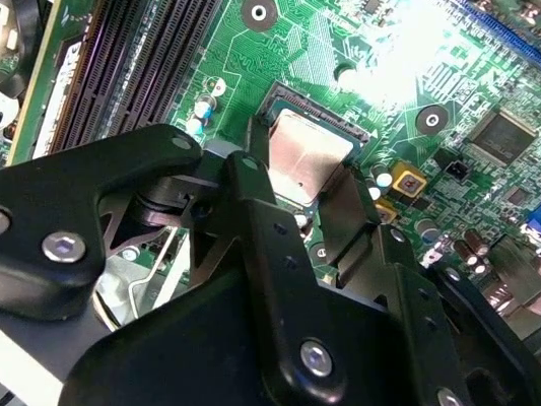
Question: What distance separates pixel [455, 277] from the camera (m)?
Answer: Depth: 0.124 metres.

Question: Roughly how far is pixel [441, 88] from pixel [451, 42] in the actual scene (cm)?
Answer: Approximately 1.6 centimetres.

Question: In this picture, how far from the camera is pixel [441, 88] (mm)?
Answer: Maybe 144 millimetres.

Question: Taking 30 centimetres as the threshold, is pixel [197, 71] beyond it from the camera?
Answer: no

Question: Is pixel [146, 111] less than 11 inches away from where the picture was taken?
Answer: yes

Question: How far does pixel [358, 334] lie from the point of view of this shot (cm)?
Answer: It's 8.4 centimetres away.

